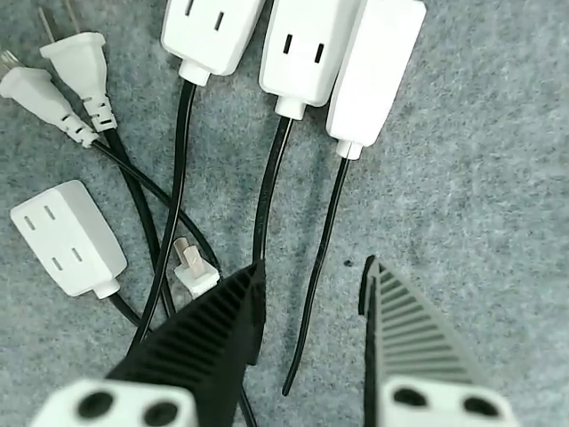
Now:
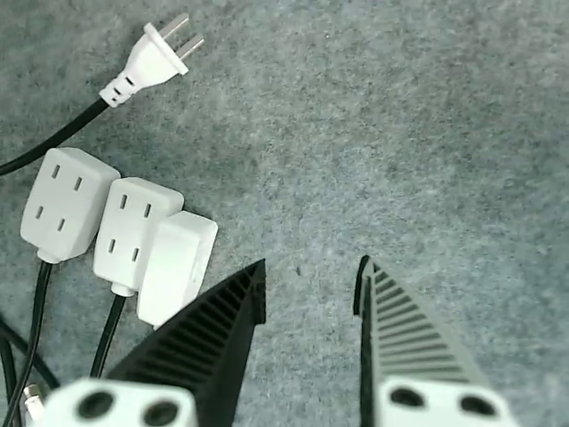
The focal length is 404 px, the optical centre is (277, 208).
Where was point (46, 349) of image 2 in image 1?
[189, 199]
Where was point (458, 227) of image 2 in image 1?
out of view
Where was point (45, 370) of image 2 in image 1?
[192, 224]
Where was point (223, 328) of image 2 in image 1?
on the gripper
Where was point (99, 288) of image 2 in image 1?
[253, 122]
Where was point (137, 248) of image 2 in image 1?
[323, 48]
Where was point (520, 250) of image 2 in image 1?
out of view
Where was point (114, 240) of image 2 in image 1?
[292, 40]
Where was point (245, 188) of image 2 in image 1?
out of view
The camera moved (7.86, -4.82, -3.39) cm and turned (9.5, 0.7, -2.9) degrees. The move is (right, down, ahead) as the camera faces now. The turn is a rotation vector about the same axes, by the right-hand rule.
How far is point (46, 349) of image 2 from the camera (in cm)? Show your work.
In image 1: (189, 199)
Lens distortion: small
Without the rotation = (189, 199) rotated by (-9.5, -0.7, 2.9) degrees = (182, 262)
Parallax in x = 182 - 46 = 136 px
Pixels from centre = 182 - 277 = -95 px
Depth = (focal length · move right - pixels from centre · move ahead) / parallax = (404 · 7.86 - (-95) · (-3.39)) / 136 = (3175.44 - 322.05) / 136 = 2853.39 / 136 = 21.0 cm
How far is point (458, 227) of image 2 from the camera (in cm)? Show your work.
In image 1: out of view, so can't triangulate
Estimated depth ≈ 18.2 cm
